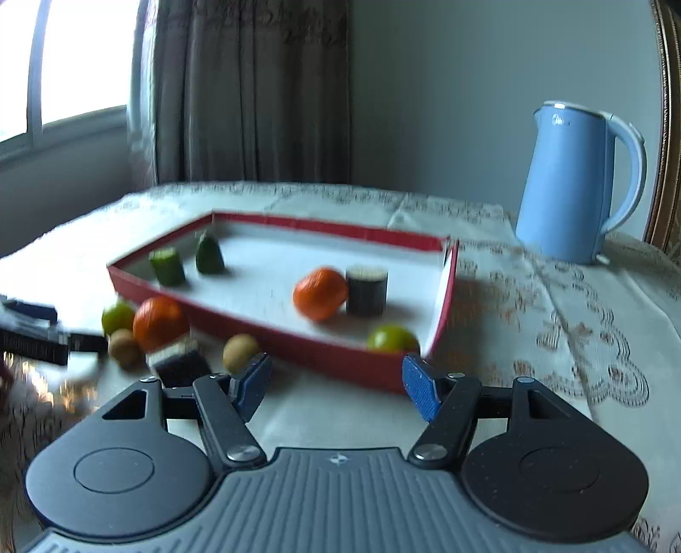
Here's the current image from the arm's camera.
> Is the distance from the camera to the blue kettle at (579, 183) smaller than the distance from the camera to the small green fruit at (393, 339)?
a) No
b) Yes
a
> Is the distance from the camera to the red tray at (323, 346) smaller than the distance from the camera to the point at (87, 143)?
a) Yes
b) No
a
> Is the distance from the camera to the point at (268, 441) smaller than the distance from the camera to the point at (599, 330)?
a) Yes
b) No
a
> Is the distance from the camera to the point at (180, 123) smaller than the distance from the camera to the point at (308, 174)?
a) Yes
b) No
a
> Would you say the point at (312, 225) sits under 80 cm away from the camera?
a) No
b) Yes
b
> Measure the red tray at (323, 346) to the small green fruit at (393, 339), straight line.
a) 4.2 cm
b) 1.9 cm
a
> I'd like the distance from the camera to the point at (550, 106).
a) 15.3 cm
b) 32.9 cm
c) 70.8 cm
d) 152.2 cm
b
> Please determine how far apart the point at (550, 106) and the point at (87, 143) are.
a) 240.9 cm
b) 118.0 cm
b
